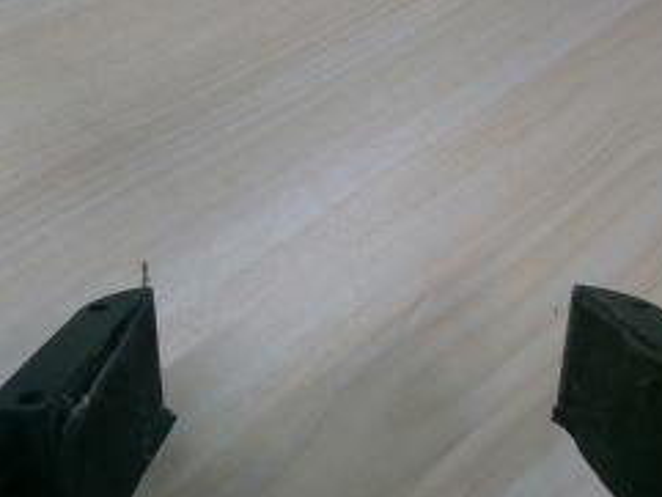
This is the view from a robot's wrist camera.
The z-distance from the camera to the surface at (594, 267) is 14 centimetres.
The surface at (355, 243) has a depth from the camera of 14 centimetres.
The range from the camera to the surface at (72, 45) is 15 centimetres.
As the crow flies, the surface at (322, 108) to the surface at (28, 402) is 11 centimetres.
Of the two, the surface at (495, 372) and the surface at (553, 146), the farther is the surface at (553, 146).
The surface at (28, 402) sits 6 centimetres from the camera.
